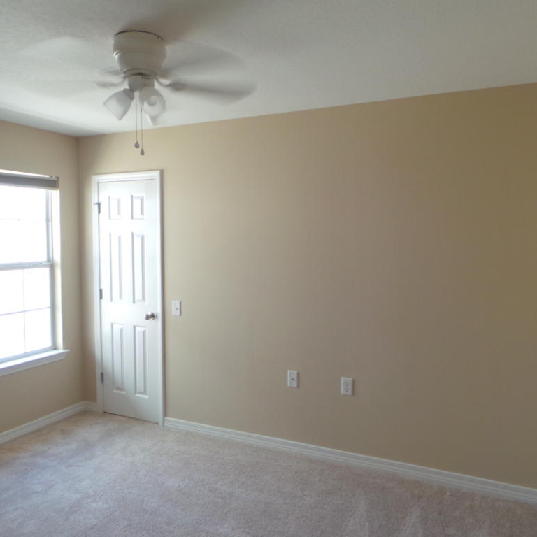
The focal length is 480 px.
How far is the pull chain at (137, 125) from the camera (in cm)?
207.1
